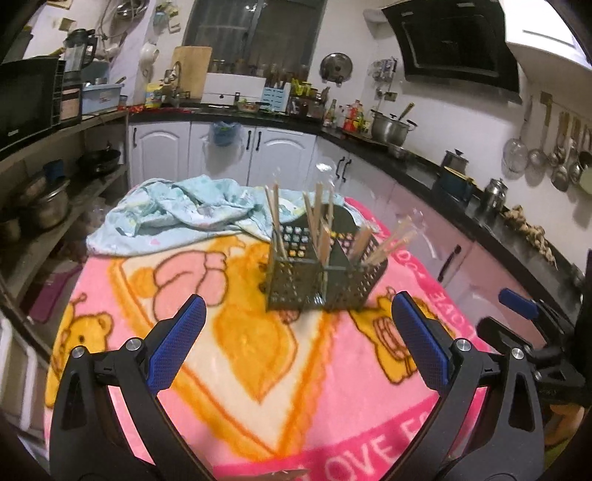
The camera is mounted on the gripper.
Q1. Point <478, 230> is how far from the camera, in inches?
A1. From the lens, point <478, 230> is about 17.6 in away.

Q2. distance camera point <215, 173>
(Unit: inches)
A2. Looking through the camera, point <215, 173> is about 55.1 in away.

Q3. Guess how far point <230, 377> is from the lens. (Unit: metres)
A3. The camera sees point <230, 377> at a depth of 0.241 m.

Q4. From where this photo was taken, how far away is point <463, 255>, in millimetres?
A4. Looking through the camera, point <463, 255> is about 510 mm away.

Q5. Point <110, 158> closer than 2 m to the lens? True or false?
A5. true

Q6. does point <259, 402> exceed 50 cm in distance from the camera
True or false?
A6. false

